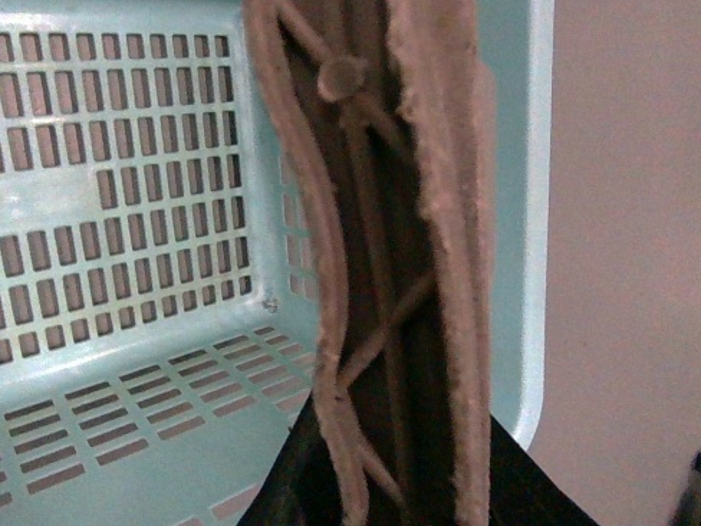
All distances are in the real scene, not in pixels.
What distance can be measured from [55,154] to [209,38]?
0.112 m

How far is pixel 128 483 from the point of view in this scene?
258mm

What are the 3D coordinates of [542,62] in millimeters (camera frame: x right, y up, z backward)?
(86, 90, -258)

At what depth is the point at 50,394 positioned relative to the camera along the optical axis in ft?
1.019

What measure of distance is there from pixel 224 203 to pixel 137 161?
6.1 centimetres

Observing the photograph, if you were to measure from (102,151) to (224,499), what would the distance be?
7.69 inches

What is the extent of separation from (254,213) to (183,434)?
149 mm

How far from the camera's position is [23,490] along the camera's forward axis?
25.0 cm

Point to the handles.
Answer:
(400, 178)

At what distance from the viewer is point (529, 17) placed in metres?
0.249

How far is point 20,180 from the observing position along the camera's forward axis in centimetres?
28.9

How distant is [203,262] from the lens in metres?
0.361

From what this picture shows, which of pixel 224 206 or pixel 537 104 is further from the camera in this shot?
pixel 224 206

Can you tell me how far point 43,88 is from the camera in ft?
0.946

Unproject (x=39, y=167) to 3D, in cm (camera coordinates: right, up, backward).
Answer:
(-16.5, 5.1, -29.3)

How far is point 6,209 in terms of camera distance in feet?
0.943
